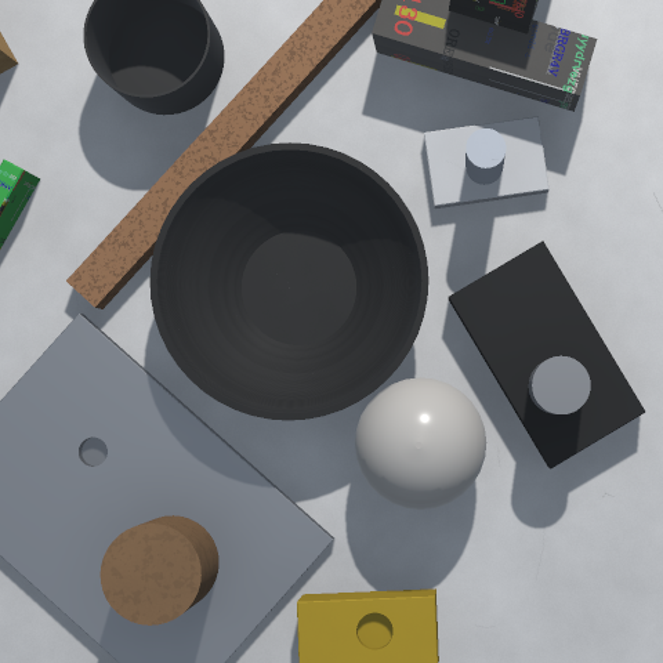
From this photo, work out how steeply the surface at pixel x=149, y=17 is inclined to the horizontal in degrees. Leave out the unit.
0
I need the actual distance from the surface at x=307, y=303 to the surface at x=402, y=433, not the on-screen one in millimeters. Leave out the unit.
106
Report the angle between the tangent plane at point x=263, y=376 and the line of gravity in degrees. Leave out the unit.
44
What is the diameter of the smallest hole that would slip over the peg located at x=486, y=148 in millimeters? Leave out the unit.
20
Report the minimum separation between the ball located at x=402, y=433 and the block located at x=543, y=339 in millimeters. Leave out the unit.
18
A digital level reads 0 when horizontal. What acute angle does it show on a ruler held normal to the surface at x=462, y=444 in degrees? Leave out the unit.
50
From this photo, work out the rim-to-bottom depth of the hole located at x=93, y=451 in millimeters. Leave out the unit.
7
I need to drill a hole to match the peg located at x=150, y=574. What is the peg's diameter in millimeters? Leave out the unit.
49
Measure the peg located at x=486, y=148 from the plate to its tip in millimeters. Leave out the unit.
52
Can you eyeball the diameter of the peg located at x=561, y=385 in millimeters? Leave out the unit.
29
